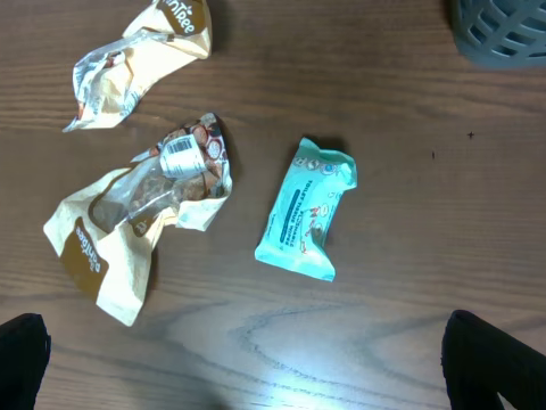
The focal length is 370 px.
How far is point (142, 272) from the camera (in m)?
0.357
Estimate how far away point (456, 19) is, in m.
0.336
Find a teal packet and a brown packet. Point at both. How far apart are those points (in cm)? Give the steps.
Teal packet: pixel (322, 171), depth: about 32.0 cm
Brown packet: pixel (170, 189), depth: about 34.0 cm
Gap in the image plane: about 13.5 cm
Depth gap = 34.0 - 32.0 = 2.0 cm
Distance = sqrt(gap in the image plane^2 + depth gap^2) = sqrt(13.5^2 + 2.0^2) = 13.6 cm
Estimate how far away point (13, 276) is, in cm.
41.7
